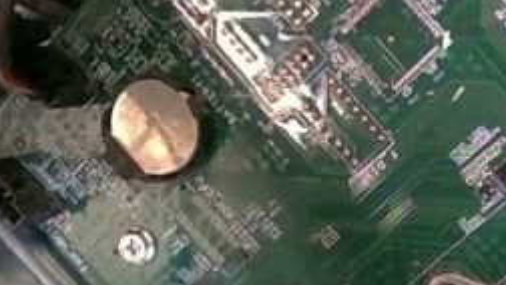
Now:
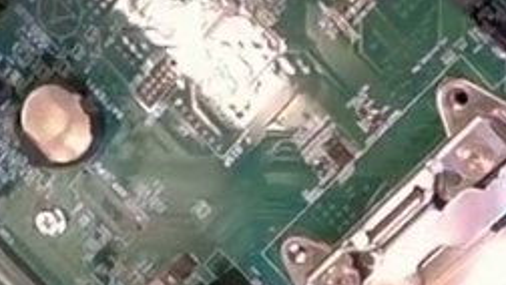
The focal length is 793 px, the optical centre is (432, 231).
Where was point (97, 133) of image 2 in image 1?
[204, 140]
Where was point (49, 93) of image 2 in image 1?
[148, 89]
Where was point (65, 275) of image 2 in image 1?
out of view
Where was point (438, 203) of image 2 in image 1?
out of view
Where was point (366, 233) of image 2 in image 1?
out of view
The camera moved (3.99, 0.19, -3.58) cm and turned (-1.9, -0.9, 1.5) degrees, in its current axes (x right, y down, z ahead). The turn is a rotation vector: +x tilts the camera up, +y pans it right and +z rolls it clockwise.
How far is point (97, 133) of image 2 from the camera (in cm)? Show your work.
In image 1: (204, 140)
Lens distortion: small
Without the rotation = (204, 140) rotated by (1.9, 0.9, -1.5) degrees = (214, 120)
Disparity in x = 214 − 97 = 117 px
Pixels from centre = 214 − 432 = -218 px
Depth = (focal length × move right − pixels from centre × move ahead) ÷ disparity = (793 × 3.99 − (-218) × (-3.58)) ÷ 117 = (3164.07 − 780.44) ÷ 117 = 2383.63 ÷ 117 = 20.4 cm
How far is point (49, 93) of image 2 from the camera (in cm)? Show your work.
In image 1: (148, 89)
Lens distortion: small
Without the rotation = (148, 89) rotated by (1.9, 0.9, -1.5) degrees = (156, 70)
Disparity in x = 156 − 49 = 107 px
Pixels from centre = 156 − 432 = -276 px
Depth = (focal length × move right − pixels from centre × move ahead) ÷ disparity = (793 × 3.99 − (-276) × (-3.58)) ÷ 107 = (3164.07 − 988.08) ÷ 107 = 2175.99 ÷ 107 = 20.3 cm
